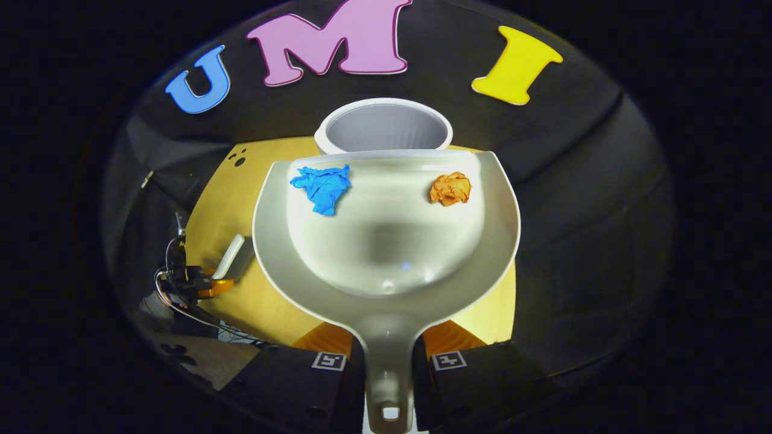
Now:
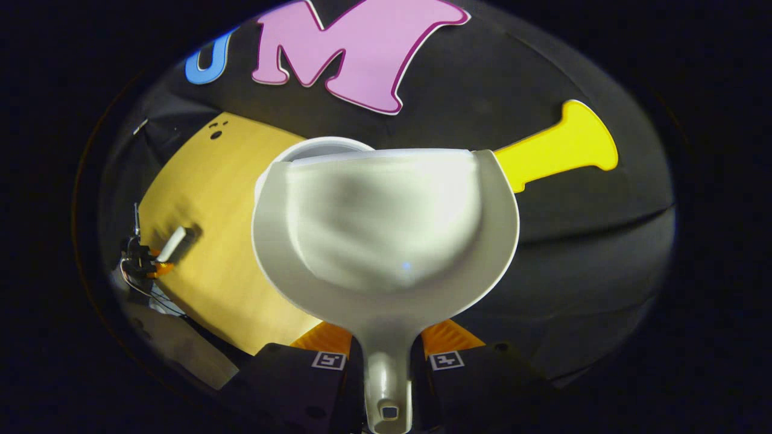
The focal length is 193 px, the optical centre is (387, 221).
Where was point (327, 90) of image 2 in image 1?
[341, 70]
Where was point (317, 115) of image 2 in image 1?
[338, 100]
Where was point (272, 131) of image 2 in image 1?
[294, 141]
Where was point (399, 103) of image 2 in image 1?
[404, 62]
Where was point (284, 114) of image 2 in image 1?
[304, 113]
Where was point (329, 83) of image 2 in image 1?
[342, 64]
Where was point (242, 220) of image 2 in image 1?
hidden
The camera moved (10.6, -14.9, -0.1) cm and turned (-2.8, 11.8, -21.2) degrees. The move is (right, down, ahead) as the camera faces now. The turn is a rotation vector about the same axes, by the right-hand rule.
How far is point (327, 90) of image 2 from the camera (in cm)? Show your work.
Match in image 1: (341, 70)
Lens distortion: too large to triangulate
Estimated depth ≈ 27.8 cm
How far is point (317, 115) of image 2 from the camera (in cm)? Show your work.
Match in image 1: (338, 100)
Lens distortion: too large to triangulate
Estimated depth ≈ 37.6 cm
